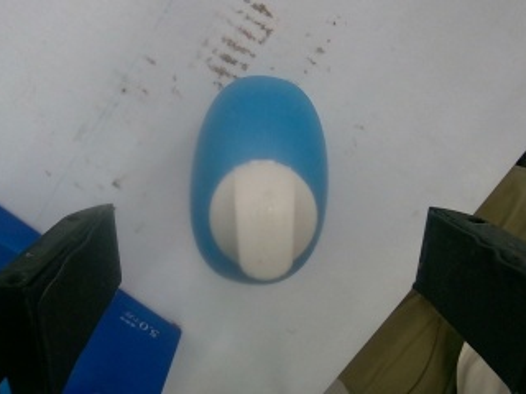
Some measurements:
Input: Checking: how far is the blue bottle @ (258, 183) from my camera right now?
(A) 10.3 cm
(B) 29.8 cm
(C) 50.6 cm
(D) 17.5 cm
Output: A
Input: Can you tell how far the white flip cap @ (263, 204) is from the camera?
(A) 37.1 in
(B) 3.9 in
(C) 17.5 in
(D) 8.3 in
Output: B
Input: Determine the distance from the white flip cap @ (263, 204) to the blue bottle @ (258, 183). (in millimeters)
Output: 7 mm
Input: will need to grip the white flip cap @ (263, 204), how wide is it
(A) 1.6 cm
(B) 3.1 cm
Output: B
